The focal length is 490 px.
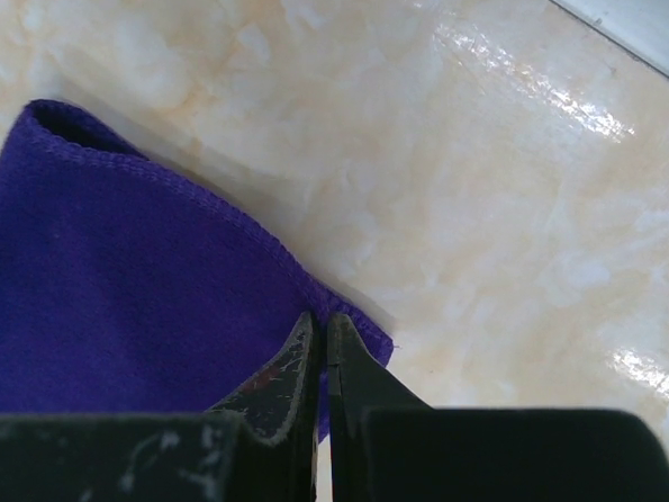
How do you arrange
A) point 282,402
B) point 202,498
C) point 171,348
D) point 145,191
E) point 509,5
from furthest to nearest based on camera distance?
point 171,348, point 145,191, point 509,5, point 282,402, point 202,498

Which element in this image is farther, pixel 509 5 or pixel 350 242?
pixel 350 242

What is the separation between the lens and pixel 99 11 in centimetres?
15.2

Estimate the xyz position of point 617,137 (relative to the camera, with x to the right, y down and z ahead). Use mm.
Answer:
(89, -35, 150)

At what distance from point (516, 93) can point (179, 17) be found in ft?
0.350

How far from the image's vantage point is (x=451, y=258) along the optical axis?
6.71 inches

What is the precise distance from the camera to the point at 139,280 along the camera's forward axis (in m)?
0.183

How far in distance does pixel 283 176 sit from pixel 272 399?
0.097m

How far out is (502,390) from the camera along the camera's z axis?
18.8cm

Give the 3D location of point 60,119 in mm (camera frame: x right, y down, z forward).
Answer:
(-92, -44, 163)

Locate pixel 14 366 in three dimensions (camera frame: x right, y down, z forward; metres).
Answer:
(-0.134, 0.048, 0.204)

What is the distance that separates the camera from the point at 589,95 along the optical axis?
0.146 meters

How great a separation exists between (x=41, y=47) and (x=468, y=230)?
0.153 meters

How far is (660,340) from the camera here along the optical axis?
174 millimetres

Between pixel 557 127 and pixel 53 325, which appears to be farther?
pixel 53 325

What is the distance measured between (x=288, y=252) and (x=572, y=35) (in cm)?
11.2

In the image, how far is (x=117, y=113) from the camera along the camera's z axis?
16.3 cm

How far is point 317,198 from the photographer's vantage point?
0.548ft

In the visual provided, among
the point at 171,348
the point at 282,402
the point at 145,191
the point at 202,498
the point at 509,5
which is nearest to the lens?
the point at 202,498

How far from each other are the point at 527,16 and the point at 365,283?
99 millimetres

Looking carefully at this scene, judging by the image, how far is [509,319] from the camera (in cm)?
17.7

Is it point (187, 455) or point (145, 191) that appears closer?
point (187, 455)

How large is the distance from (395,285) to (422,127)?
0.056 m
